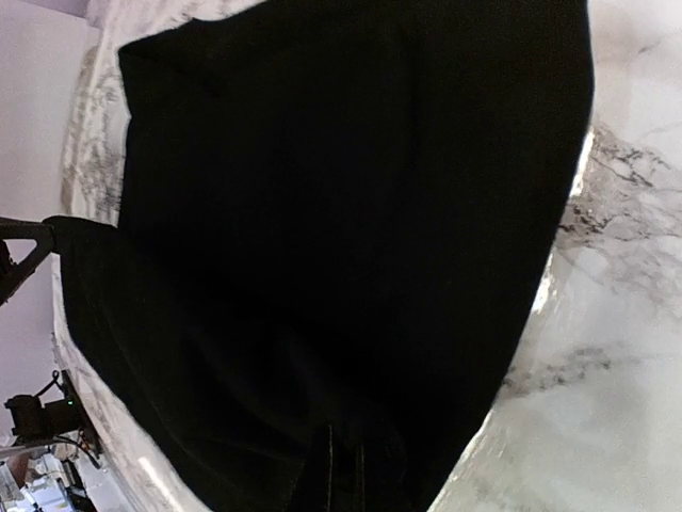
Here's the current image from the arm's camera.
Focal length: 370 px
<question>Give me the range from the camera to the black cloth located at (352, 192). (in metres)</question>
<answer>Approximately 0.131m.</answer>
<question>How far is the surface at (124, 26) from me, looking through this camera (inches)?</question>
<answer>Roughly 11.8in.</answer>
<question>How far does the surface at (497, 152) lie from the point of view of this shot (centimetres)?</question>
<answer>Roughly 10.1cm.</answer>
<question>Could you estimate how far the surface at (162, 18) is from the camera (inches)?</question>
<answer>Roughly 9.5in from the viewpoint.</answer>
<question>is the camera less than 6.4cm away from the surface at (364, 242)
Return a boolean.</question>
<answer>False</answer>
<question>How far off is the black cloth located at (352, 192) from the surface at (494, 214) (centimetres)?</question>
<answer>5.1cm</answer>
